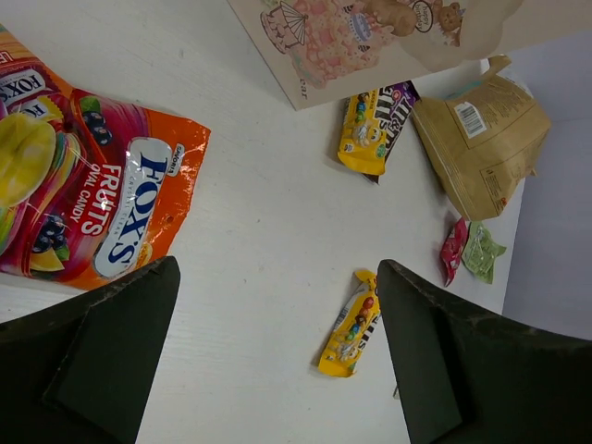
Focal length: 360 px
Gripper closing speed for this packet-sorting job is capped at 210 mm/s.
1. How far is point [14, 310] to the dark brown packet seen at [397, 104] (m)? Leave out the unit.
0.405
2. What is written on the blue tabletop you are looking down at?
The tabletop is white rather than blue, and no writing is visible on it.
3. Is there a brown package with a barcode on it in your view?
Yes, there is.
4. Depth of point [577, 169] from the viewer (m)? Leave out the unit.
0.777
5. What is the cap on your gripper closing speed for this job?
My gripper closing speed is capped at 210 mm/s.
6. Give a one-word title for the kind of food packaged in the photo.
Candy
